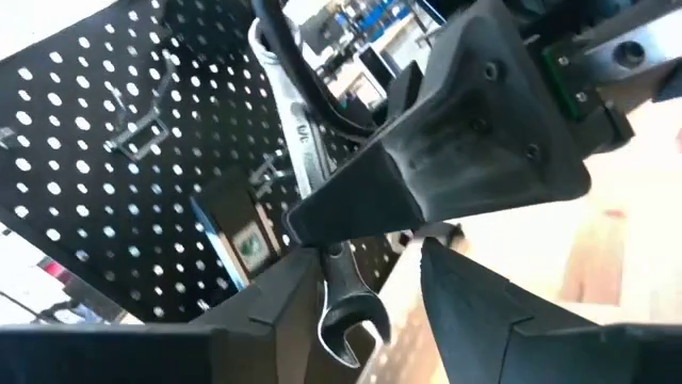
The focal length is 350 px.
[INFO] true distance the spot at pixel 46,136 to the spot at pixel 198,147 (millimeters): 116
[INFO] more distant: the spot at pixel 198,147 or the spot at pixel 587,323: spot at pixel 198,147
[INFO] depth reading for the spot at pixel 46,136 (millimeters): 269
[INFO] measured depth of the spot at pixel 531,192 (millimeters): 94
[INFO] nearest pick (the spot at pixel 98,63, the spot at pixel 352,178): spot at pixel 352,178
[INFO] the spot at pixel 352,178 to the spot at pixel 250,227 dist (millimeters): 172
